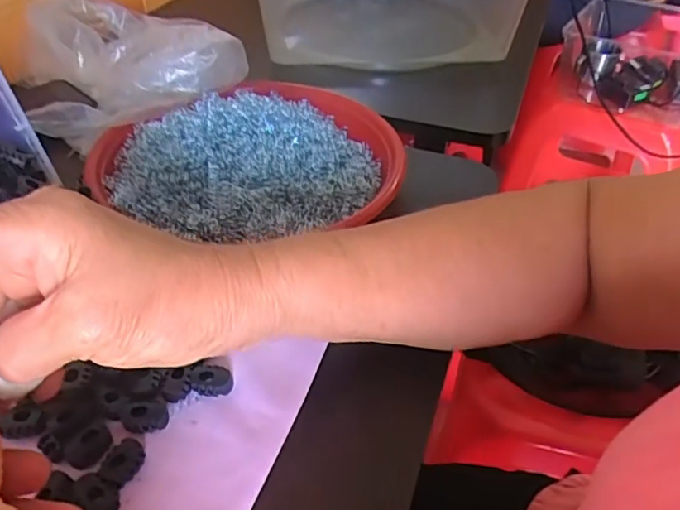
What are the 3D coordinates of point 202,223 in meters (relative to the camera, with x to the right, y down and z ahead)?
(-0.093, -0.021, 0.382)

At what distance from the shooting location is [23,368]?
7.94 inches

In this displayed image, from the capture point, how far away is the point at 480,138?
53.3cm

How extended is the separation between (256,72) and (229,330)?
1.446 ft

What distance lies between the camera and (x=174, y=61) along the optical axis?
455mm

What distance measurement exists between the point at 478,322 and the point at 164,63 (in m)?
0.328

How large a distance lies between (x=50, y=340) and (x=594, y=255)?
26.0 centimetres

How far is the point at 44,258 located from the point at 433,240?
6.89 inches

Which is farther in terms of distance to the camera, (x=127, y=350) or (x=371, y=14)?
(x=371, y=14)

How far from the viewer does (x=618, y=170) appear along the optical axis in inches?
68.01

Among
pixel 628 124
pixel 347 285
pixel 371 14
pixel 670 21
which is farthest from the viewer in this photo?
pixel 670 21

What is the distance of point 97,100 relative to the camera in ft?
1.713

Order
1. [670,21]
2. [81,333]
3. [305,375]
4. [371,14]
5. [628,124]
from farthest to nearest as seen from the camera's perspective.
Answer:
1. [670,21]
2. [628,124]
3. [371,14]
4. [305,375]
5. [81,333]

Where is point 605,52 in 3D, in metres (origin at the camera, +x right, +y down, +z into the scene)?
(0.583, -0.445, 1.246)

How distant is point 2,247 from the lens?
0.193 m

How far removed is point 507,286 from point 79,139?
0.368 metres

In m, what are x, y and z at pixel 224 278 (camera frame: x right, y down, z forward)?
(-0.046, 0.009, 0.225)

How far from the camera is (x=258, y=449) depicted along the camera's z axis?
0.280 m

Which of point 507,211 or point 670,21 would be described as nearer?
point 507,211

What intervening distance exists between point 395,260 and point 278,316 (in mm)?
65

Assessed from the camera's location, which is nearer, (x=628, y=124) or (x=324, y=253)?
(x=324, y=253)

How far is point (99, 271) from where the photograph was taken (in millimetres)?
195

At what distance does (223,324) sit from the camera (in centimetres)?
22.3
